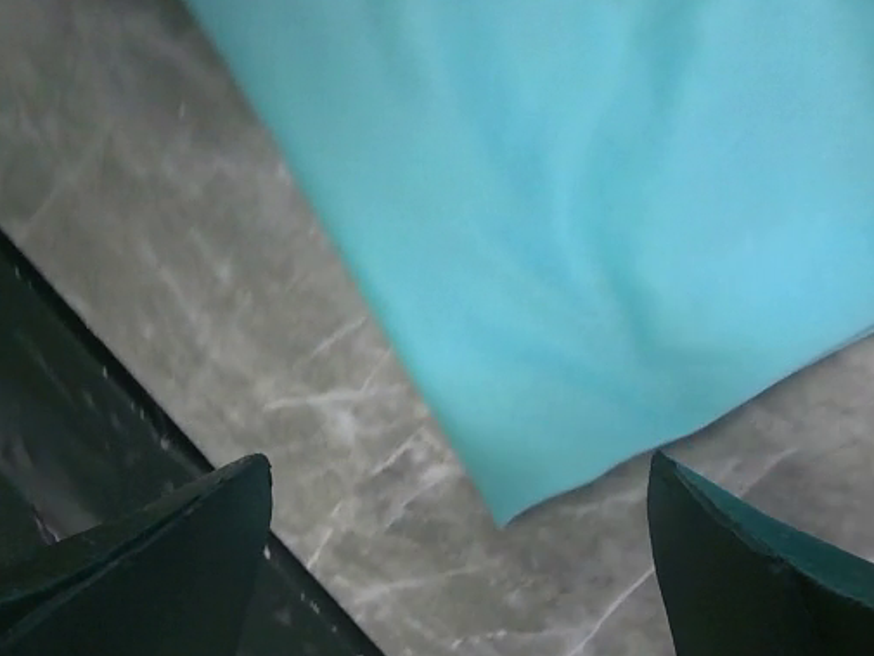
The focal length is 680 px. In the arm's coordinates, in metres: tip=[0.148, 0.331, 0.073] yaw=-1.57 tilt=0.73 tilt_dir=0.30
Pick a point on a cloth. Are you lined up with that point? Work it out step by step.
Cloth: pixel (613, 201)
Going straight down, the gripper lands at: (514, 413)
Error right in the image ≈ 0.027 m
Error up in the image ≈ 0.062 m
Image right, in the arm's axes = (cos(yaw), sin(yaw)) = (cos(-1.57), sin(-1.57)) = (0.001, -1.000)
Image up, in the arm's axes = (-sin(yaw), cos(yaw)) = (1.000, 0.001)
Move = error right · image right + error up · image up = 0.027 · (0.001, -1.000) + 0.062 · (1.000, 0.001) = (0.062, -0.027) m
Target = tip + move = (0.148, 0.331) + (0.062, -0.027) = (0.210, 0.304) m
Distance to move = √(0.062² + (-0.027)²) = 0.068 m
Lined up (within 0.02 m)? 0.068 ≥ 0.02, so no
